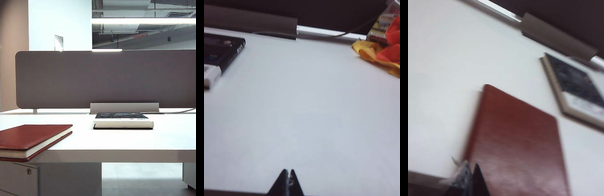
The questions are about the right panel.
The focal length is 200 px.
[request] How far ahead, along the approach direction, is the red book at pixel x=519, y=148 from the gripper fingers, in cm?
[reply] 13.3 cm
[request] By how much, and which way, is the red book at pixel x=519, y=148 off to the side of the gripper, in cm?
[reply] 4.7 cm right
